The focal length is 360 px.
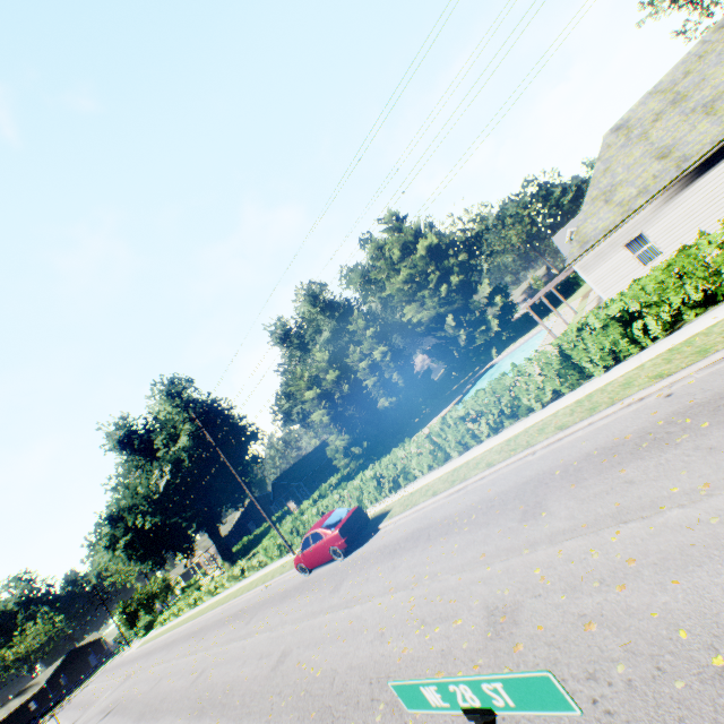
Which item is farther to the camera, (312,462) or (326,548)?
(312,462)

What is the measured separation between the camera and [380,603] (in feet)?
29.5

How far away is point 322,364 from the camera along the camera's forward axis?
39.6 meters

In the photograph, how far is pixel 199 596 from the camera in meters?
39.7

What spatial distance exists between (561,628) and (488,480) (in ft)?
21.6

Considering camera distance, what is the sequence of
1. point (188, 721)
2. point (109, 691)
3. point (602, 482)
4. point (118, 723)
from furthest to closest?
point (109, 691) > point (118, 723) > point (188, 721) > point (602, 482)

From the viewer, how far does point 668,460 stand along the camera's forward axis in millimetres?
6043

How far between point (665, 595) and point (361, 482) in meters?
16.3

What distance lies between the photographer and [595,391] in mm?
10789

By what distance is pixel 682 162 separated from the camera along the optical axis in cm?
1594

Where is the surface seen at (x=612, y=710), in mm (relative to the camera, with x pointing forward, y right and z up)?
(3508, 2428, -3382)

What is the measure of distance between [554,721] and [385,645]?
4.26 metres

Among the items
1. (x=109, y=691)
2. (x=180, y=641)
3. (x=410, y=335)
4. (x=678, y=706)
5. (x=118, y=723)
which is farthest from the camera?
(x=410, y=335)

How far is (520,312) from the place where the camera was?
6550 cm

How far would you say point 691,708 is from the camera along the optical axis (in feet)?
10.2

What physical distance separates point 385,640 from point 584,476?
17.3 ft

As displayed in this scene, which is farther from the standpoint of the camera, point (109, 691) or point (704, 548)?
point (109, 691)

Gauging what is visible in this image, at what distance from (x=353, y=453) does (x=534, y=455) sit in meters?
25.3

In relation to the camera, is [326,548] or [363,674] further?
[326,548]

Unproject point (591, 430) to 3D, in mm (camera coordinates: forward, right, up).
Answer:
(9094, 5755, -1719)

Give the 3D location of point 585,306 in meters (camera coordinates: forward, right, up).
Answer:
(28.88, 17.82, 4.47)

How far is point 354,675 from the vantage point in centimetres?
711

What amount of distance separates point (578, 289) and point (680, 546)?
49.9m
